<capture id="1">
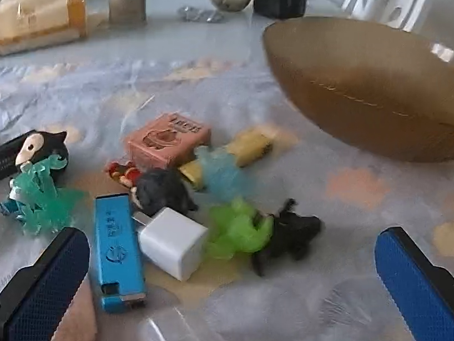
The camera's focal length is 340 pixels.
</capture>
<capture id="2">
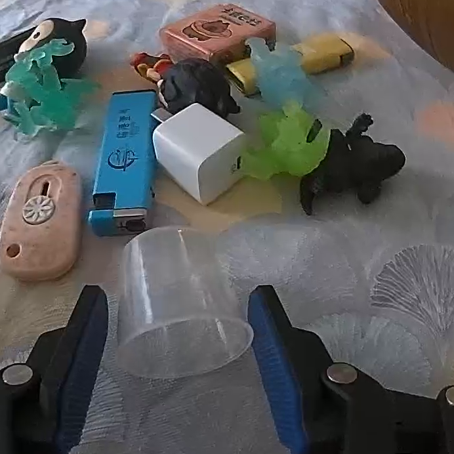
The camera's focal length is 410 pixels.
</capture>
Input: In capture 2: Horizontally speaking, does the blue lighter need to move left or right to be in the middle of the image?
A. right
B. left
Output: A
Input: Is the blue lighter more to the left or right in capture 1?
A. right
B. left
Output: B
